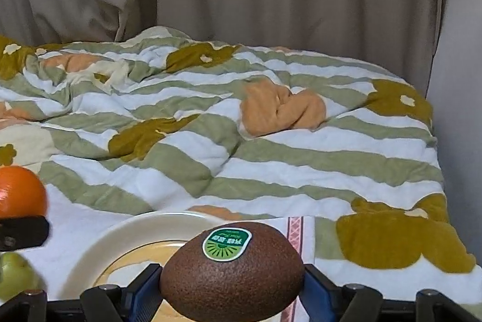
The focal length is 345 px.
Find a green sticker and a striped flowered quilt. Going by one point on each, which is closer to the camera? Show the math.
Green sticker: pixel (226, 244), depth ~ 12.5 cm
Striped flowered quilt: pixel (201, 127), depth ~ 75.6 cm
Compare the depths: 12.5 < 75.6
Closer: green sticker
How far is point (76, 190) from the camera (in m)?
0.696
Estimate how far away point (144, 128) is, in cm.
80.0
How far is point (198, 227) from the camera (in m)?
0.343
